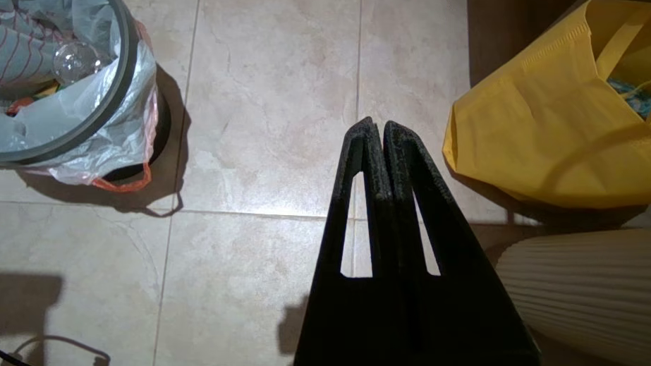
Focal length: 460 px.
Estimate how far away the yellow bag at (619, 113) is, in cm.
56.3
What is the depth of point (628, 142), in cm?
49.9
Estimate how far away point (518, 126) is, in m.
0.639
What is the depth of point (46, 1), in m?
0.563
